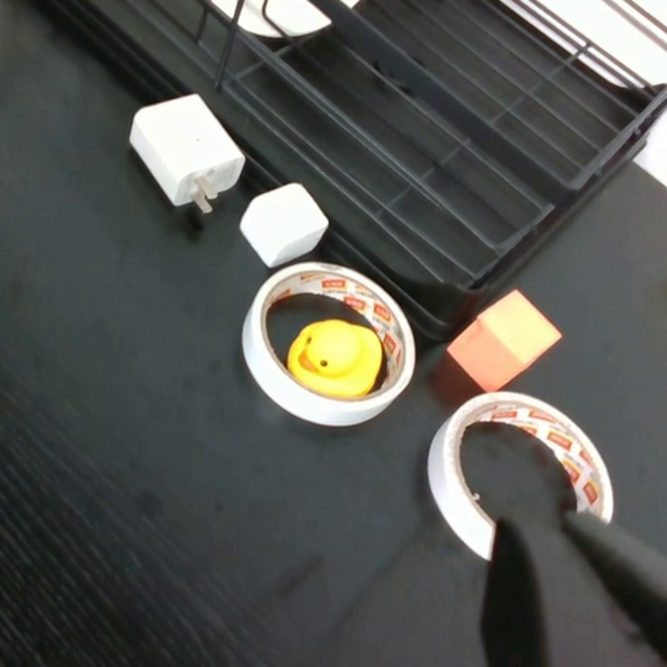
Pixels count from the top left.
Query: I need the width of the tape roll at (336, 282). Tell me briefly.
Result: It's about 9.1 centimetres across.
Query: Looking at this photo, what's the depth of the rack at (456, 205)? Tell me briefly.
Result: The rack at (456, 205) sits about 54.5 centimetres away.
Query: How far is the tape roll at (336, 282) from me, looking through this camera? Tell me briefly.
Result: Its depth is about 48.3 centimetres.
